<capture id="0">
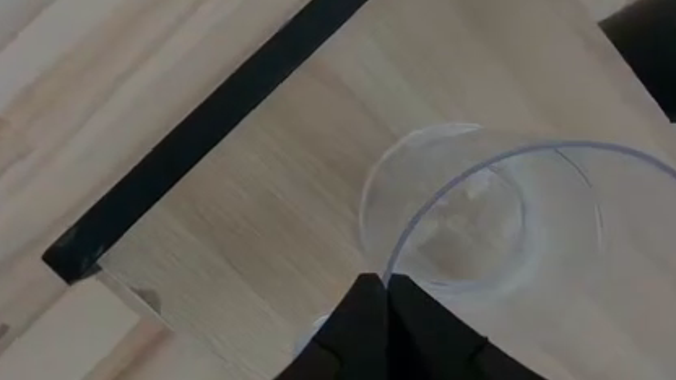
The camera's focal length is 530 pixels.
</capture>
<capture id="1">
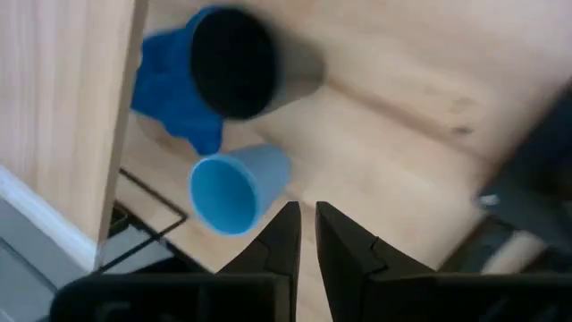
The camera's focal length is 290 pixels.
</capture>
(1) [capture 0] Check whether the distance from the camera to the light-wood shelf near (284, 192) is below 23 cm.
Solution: yes
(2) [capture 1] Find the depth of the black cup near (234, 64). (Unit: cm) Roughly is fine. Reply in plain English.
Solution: The camera is 24 cm from the black cup near (234, 64).
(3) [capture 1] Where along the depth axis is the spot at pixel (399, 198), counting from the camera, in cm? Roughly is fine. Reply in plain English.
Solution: Estimated at 30 cm.
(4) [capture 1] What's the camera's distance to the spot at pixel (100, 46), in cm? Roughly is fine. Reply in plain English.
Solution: The depth is 21 cm.
